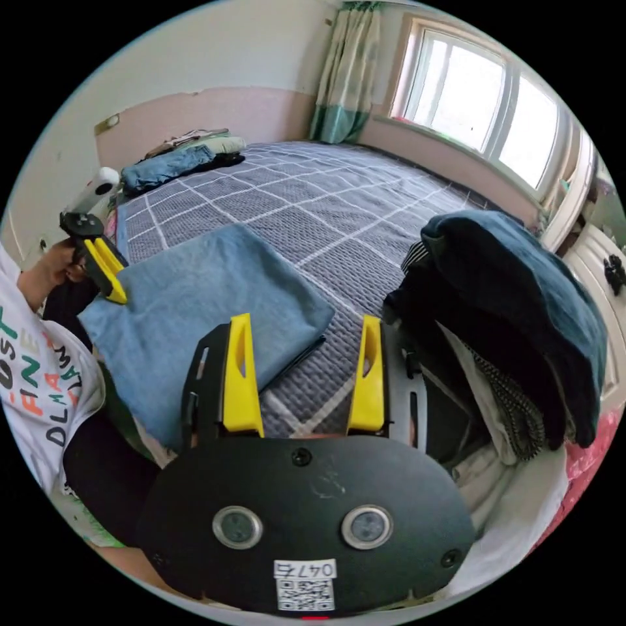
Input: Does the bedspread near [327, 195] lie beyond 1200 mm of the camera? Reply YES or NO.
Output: NO
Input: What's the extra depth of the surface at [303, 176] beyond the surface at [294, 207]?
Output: Approximately 151 mm.
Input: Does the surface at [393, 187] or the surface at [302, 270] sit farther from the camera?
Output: The surface at [393, 187] is further away.
